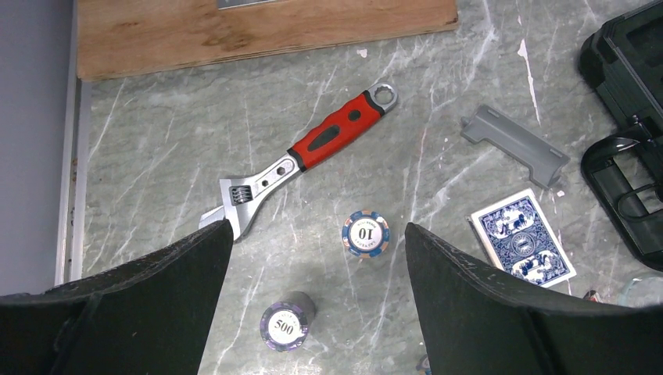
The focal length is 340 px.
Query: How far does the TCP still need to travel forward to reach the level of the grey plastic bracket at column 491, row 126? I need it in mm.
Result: About 195mm, forward only.
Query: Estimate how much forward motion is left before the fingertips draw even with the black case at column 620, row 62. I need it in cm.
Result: Around 21.1cm to go.
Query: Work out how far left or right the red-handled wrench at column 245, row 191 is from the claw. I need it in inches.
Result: 3.3in left, more or less.
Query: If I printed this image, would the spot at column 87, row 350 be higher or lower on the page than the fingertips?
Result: The spot at column 87, row 350 is lower in the image.
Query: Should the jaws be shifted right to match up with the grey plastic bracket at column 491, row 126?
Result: yep
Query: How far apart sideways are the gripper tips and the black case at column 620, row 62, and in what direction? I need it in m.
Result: That's 0.274m right.
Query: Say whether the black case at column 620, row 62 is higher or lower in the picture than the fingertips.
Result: In the picture, the black case at column 620, row 62 appears higher than the fingertips.
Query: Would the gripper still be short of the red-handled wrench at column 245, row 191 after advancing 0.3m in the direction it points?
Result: nope
